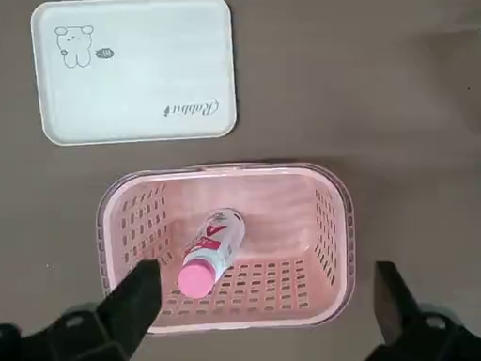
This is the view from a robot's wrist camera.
Prompt: the pink basket seen at column 290, row 278 how wide
Give it in cm.
Response: I'd say 20 cm.

Prompt: Range to the bottle seen at column 213, row 248? Give it in cm.
Response: Roughly 43 cm from the viewpoint.

Prompt: Give the depth of the pink basket seen at column 290, row 278 relative to the camera. Give it in cm.
Response: About 53 cm from the camera.

Prompt: How far does the pink basket seen at column 290, row 278 extend at its longest? Give it in cm.
Response: About 30 cm, I think.

